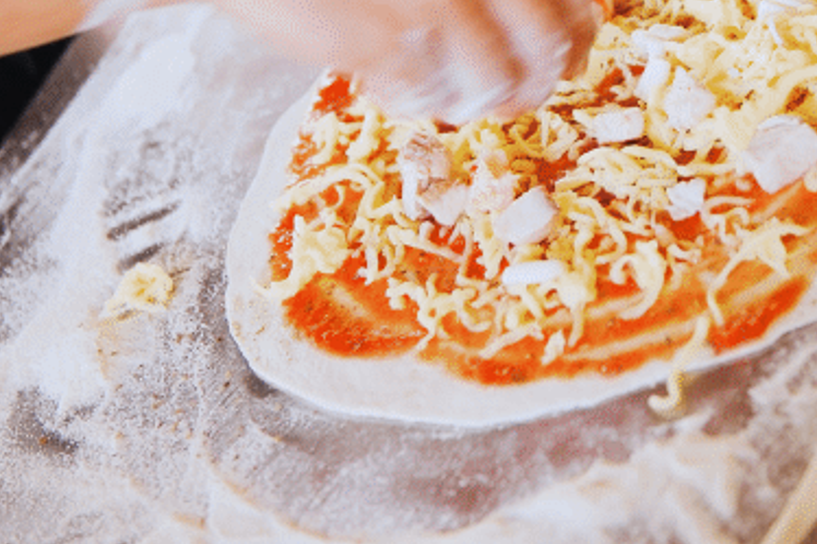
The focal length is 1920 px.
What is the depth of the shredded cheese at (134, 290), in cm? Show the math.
Edge pixels: (107, 300), (171, 300)
True size ≈ 2.7 cm
Apparent size = 171 - 107 = 64 px
Depth = focal length * true size / apparent size = 1920 * 2.7 / 64 = 81.0 cm
